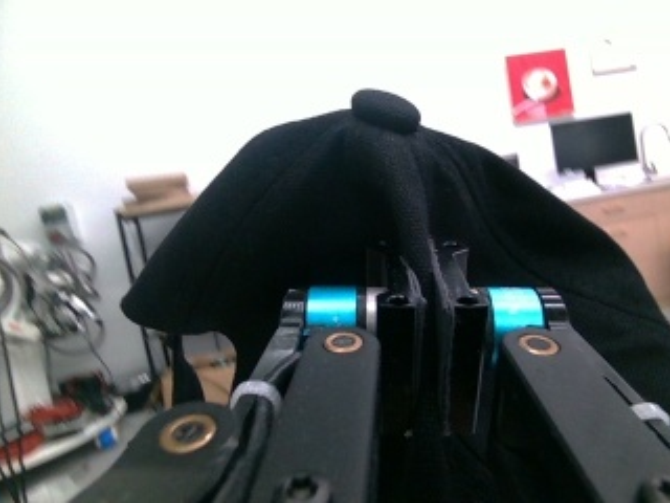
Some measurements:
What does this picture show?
A robot gripper with black fingers and bright blue parts is in front of a piece of black fabric headwear, with a cluttered, white-walled workspace behind.

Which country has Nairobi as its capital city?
Nairobi is the capital of Kenya.

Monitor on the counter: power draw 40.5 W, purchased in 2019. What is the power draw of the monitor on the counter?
The monitor's power draw is 40.5 W.

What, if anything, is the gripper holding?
It is holding a black fabric cap between its fingers.

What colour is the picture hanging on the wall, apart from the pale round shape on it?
Red

How far from the camera would you say the cap @ (417, 210) is, in meters? Round it.
0.1

